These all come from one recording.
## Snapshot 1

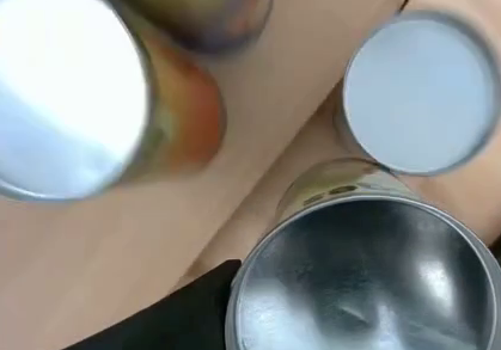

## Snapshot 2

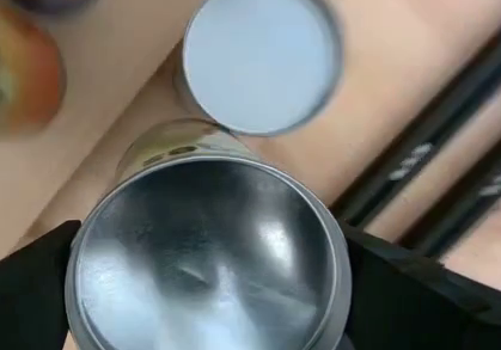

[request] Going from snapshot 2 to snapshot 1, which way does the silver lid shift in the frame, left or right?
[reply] right
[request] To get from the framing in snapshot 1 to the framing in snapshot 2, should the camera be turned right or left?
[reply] right
